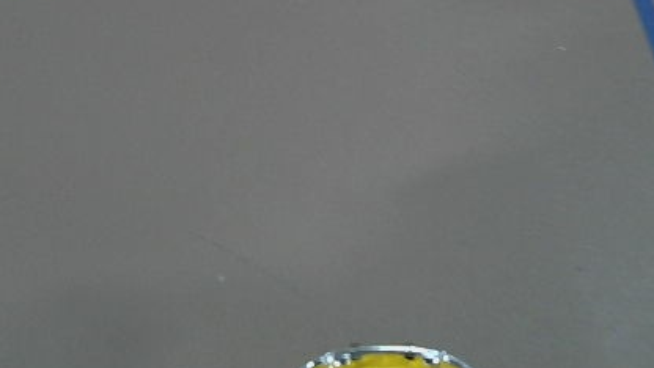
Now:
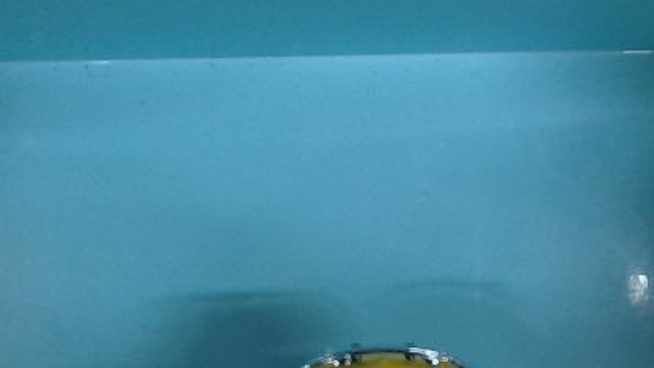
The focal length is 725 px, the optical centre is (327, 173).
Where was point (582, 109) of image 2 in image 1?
out of view
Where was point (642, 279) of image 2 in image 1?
out of view
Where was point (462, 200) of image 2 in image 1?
out of view
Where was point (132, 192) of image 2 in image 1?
out of view
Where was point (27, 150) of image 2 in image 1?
out of view
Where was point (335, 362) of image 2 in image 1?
moved
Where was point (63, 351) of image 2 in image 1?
out of view
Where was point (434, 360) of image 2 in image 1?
moved
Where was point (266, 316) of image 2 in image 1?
out of view
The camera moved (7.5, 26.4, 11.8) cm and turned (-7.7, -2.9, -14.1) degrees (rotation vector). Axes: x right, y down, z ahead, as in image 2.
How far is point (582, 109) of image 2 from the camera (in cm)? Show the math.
In image 1: out of view, so can't triangulate
Estimated depth ≈ 21.5 cm
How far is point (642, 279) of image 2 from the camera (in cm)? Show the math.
In image 1: out of view, so can't triangulate
Estimated depth ≈ 21.3 cm
